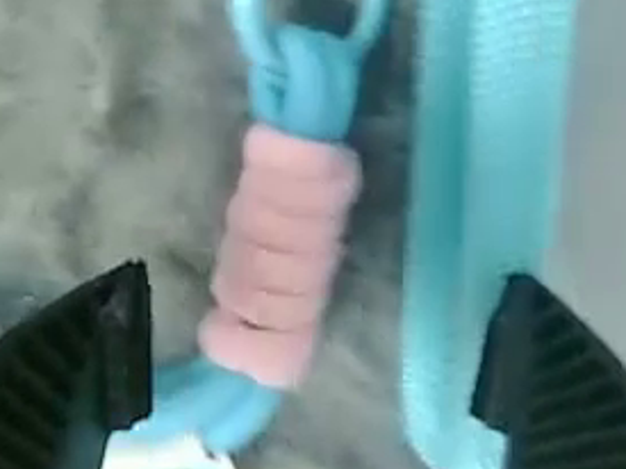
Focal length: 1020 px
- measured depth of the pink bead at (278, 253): 5.3 inches.
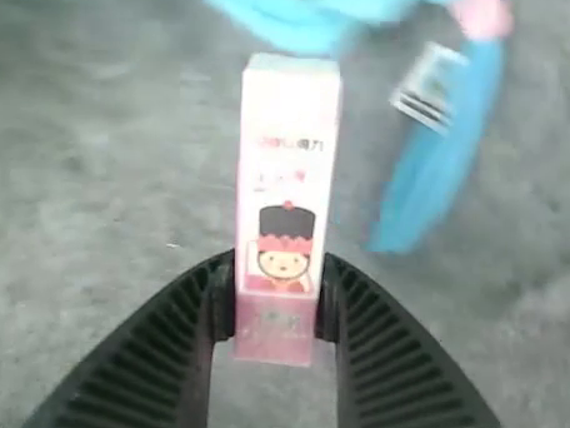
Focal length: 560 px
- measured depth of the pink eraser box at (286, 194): 4.4 inches.
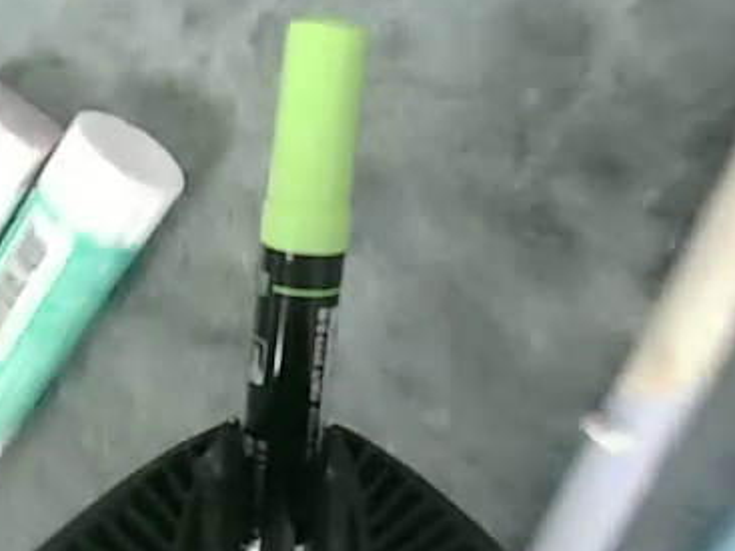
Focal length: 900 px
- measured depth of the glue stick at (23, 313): 6.1 inches.
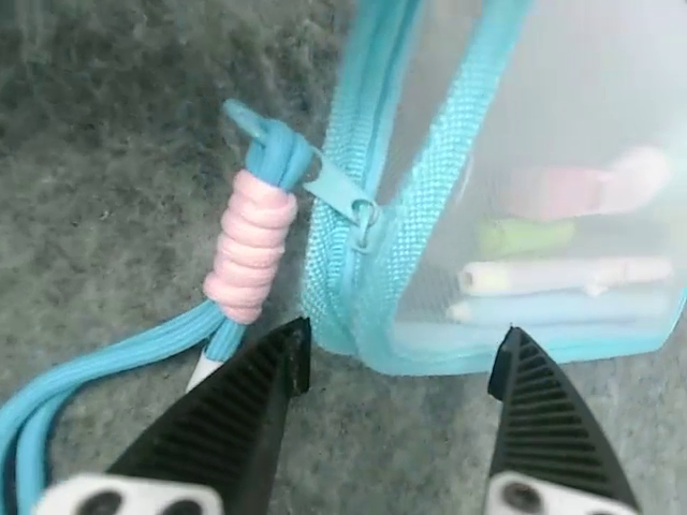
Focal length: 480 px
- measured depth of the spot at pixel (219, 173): 5.6 inches.
